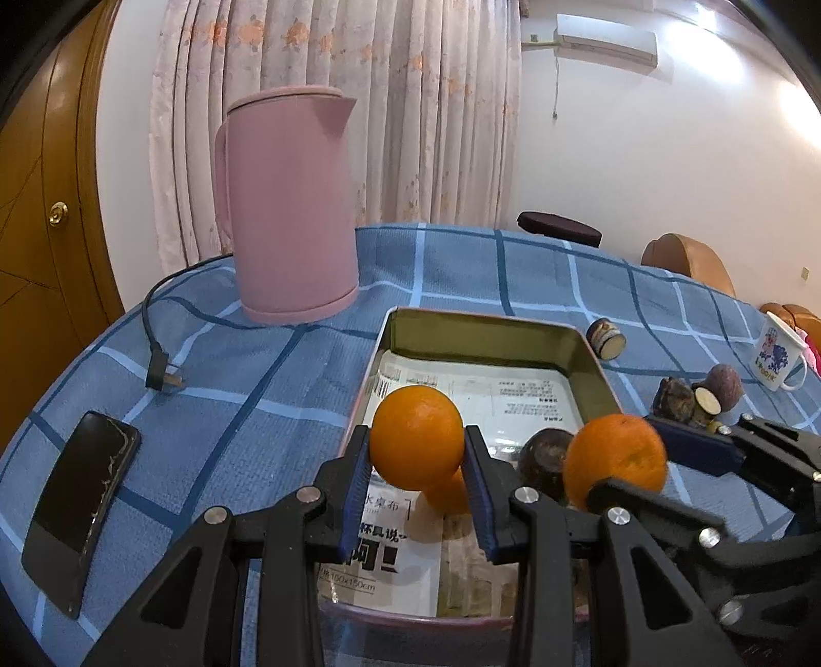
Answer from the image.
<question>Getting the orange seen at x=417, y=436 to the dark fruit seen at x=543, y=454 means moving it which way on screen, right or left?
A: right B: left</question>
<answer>A</answer>
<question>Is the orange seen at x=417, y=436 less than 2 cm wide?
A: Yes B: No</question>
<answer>B</answer>
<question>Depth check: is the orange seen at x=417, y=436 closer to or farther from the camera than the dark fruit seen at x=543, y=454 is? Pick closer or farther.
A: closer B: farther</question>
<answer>A</answer>
